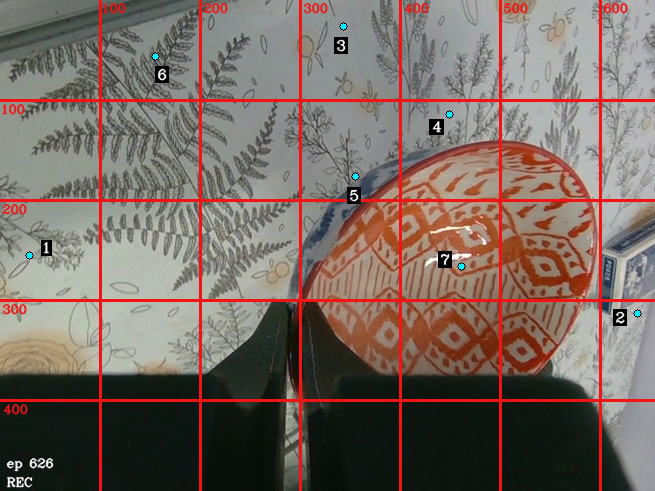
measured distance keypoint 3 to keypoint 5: 7cm
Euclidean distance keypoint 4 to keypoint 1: 21cm
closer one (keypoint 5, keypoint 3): keypoint 3
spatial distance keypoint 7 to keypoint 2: 37cm
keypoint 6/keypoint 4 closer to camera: keypoint 6
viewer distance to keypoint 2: 45cm
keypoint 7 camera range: 19cm
